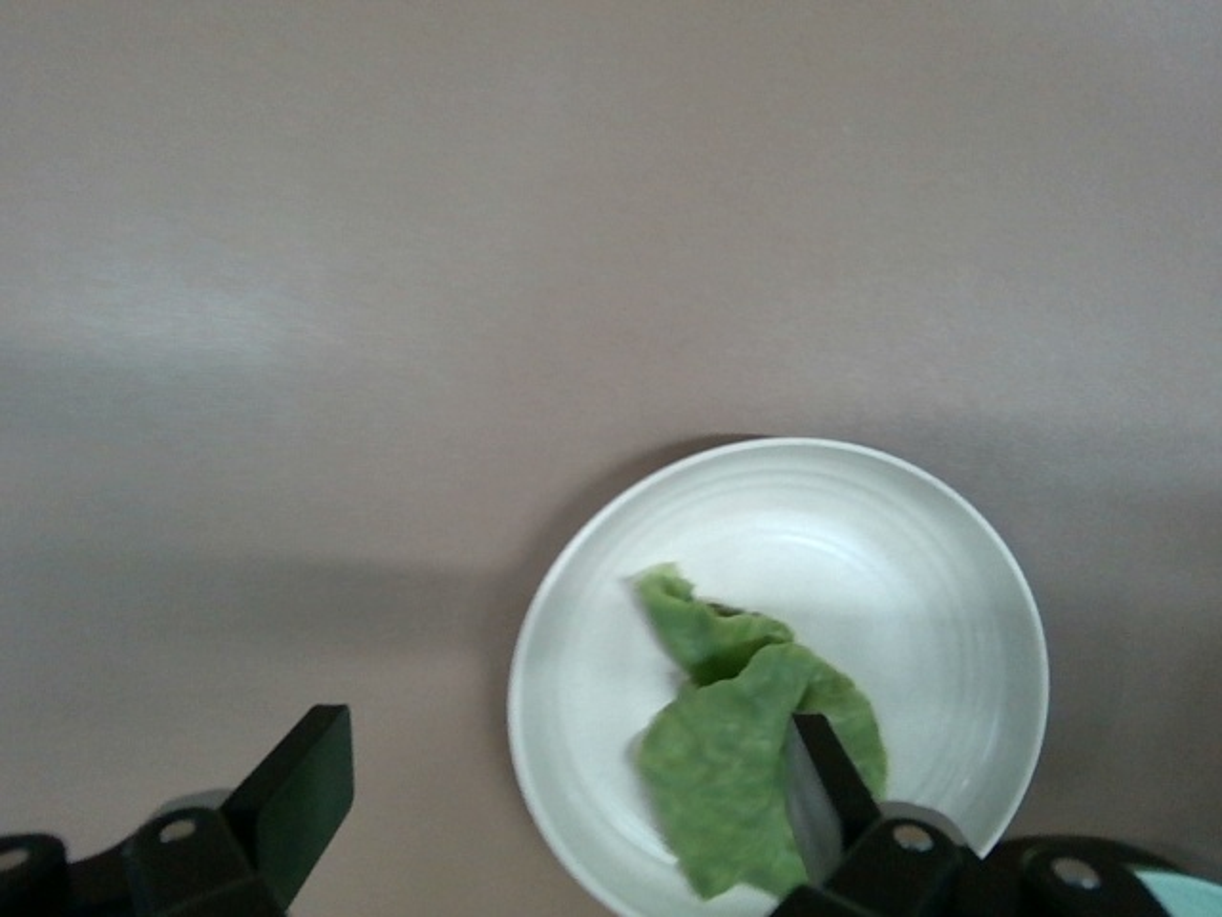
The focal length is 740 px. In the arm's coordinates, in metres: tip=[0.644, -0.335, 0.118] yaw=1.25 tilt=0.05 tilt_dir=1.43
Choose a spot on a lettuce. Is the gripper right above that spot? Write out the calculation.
Lettuce: pixel (736, 734)
Spot straight below the gripper: (574, 614)
Gap right in the picture: about 0.058 m
Gap up in the picture: about -0.044 m
Picture right, in the arm's axes = (cos(yaw), sin(yaw)) = (cos(1.25), sin(1.25)) = (0.315, 0.949)
Picture up, in the arm's axes = (-sin(yaw), cos(yaw)) = (-0.949, 0.315)
Move = gap right * picture right + gap up * picture up = 0.058 * (0.315, 0.949) + (-0.044) * (-0.949, 0.315) = (0.060, 0.041) m
Goal = tip + move = (0.644, -0.335) + (0.060, 0.041) = (0.704, -0.294) m
Distance to move = sqrt(0.060^2 + 0.041^2) = 0.073 m
Lined up (within 0.02 m)? 0.073 >= 0.02, so no
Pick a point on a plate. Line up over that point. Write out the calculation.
Plate: pixel (917, 575)
Spot straight below the gripper: (574, 614)
Gap right in the picture: about 0.131 m
Gap up in the picture: about 0.010 m
Picture right, in the arm's axes = (cos(yaw), sin(yaw)) = (cos(1.25), sin(1.25)) = (0.315, 0.949)
Picture up, in the arm's axes = (-sin(yaw), cos(yaw)) = (-0.949, 0.315)
Move = gap right * picture right + gap up * picture up = 0.131 * (0.315, 0.949) + 0.010 * (-0.949, 0.315) = (0.032, 0.127) m
Goal = tip + move = (0.644, -0.335) + (0.032, 0.127) = (0.676, -0.208) m
Distance to move = sqrt(0.032^2 + 0.127^2) = 0.131 m
Already lined up (within 0.02 m)? 0.131 >= 0.02, so no
